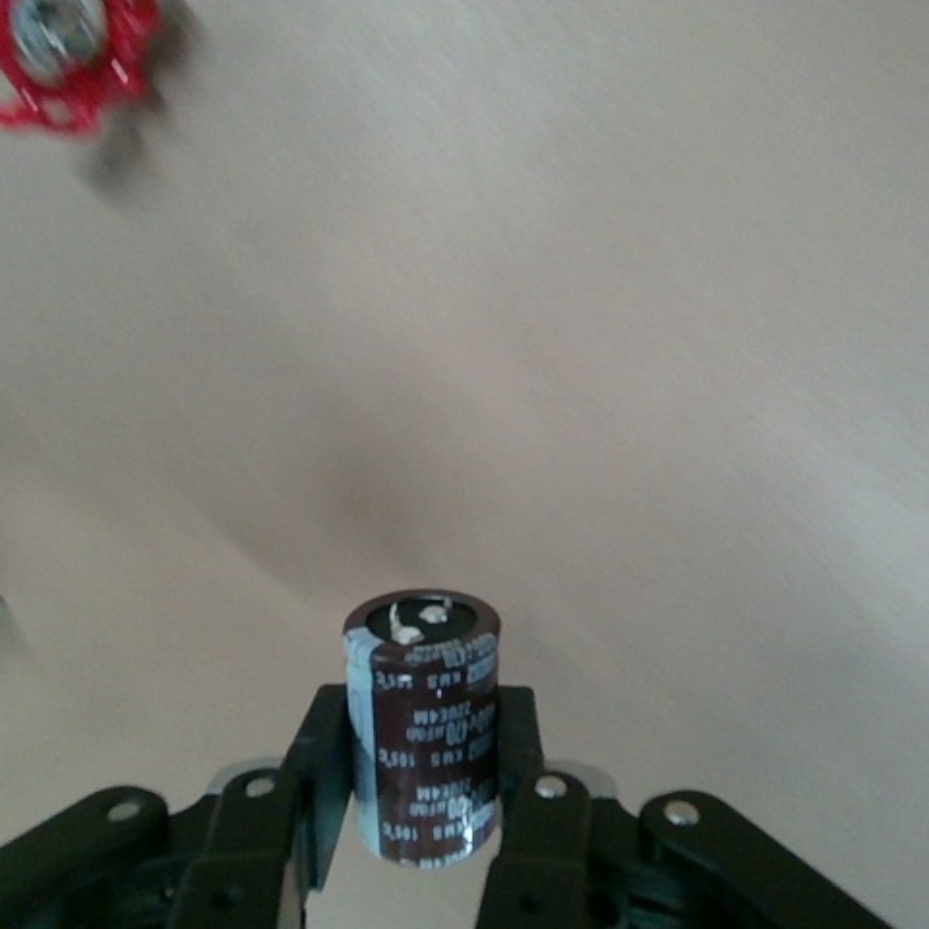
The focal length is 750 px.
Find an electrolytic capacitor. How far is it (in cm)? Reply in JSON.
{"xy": [419, 647], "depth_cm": 13.2}
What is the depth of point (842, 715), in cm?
21.5
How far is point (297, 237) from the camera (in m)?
0.197
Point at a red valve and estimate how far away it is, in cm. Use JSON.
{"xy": [59, 95], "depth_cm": 16.9}
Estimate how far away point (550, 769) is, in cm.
12.4
